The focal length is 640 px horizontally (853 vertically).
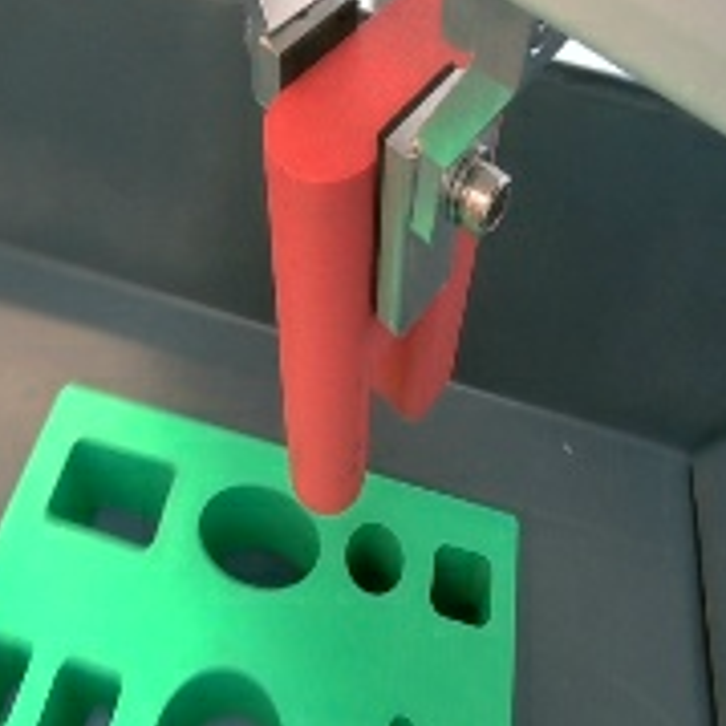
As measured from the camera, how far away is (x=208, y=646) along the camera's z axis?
0.26m

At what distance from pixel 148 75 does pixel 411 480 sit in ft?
0.73

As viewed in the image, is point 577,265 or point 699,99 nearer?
point 699,99

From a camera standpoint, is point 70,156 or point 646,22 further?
point 70,156

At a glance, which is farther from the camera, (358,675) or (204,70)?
(204,70)

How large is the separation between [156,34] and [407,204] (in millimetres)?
265

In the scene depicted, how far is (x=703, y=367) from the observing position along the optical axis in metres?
0.36

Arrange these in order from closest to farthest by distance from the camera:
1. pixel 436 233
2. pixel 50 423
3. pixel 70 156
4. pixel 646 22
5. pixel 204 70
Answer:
pixel 646 22 → pixel 436 233 → pixel 50 423 → pixel 204 70 → pixel 70 156

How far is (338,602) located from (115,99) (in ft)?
0.79

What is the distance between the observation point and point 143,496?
320 mm

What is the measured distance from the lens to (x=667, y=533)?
1.201 feet

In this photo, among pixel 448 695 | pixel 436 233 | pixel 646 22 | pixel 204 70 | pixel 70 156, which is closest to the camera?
pixel 646 22

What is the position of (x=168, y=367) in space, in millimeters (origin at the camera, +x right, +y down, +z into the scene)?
(-120, 2, 384)

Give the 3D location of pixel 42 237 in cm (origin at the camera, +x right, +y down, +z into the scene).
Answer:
(-21.3, -6.3, 40.7)

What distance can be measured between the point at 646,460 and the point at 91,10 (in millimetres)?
369

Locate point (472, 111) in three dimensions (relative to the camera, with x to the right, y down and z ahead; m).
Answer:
(0.019, -0.032, 0.110)

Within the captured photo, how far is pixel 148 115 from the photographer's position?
35.0cm

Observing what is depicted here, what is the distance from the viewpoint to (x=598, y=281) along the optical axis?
35.4 cm

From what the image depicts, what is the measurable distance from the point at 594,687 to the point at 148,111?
32.9 centimetres

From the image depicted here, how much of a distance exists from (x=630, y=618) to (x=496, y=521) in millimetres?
98

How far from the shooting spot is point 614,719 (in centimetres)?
31.3

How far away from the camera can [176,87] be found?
13.37 inches

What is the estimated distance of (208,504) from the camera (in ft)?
0.96
